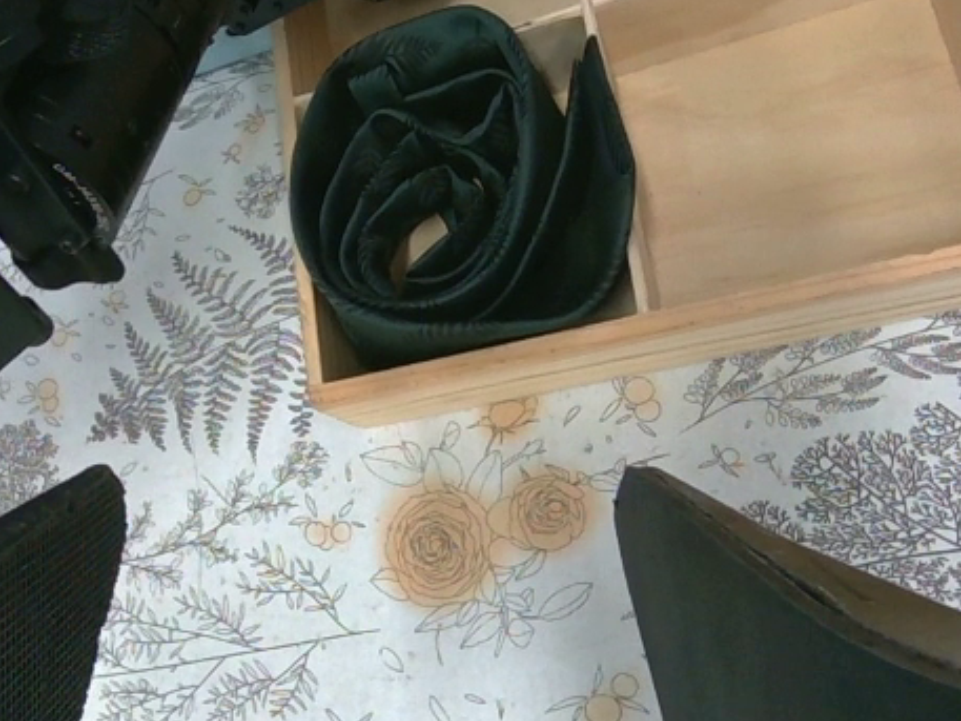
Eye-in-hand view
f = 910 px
The side offset from the fingertips to the wooden tray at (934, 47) works out to 185 millimetres right.
Projected onto the approach axis, the distance from the fingertips to the wooden tray comes to 193 millimetres.
